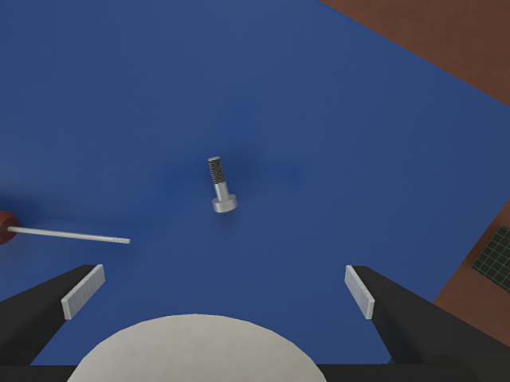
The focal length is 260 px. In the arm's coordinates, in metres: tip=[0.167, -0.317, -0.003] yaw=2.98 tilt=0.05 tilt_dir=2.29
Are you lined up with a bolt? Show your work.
Bolt: at (223, 197)
Where the gripper would land: (231, 213)
Error right in the image ≈ -0.003 m
Error up in the image ≈ 0.015 m
Image right, in the arm's axes = (cos(yaw), sin(yaw)) = (cos(2.98), sin(2.98)) = (-0.987, 0.161)
Image up, in the arm's axes = (-sin(yaw), cos(yaw)) = (-0.161, -0.987)
Move = error right * image right + error up * image up = -0.003 * (-0.987, 0.161) + 0.015 * (-0.161, -0.987) = (0.001, -0.015) m
New position = tip + move = (0.167, -0.317) + (0.001, -0.015) = (0.168, -0.332) m
Distance to move = sqrt(0.001^2 + (-0.015)^2) = 0.015 m
Lined up (within 0.02 m)? 0.015 < 0.02, so yes
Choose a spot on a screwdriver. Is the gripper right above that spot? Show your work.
Screwdriver: at (13, 225)
Where the gripper would land: (231, 213)
Error right in the image ≈ -0.135 m
Error up in the image ≈ -0.004 m
Image right, in the arm's axes = (cos(yaw), sin(yaw)) = (cos(2.98), sin(2.98)) = (-0.987, 0.161)
Image up, in the arm's axes = (-sin(yaw), cos(yaw)) = (-0.161, -0.987)
Move = error right * image right + error up * image up = -0.135 * (-0.987, 0.161) + (-0.004) * (-0.161, -0.987) = (0.134, -0.018) m
New position = tip + move = (0.167, -0.317) + (0.134, -0.018) = (0.301, -0.335) m
Distance to move = sqrt(0.134^2 + (-0.018)^2) = 0.135 m
Lined up (within 0.02 m)? 0.135 >= 0.02, so no
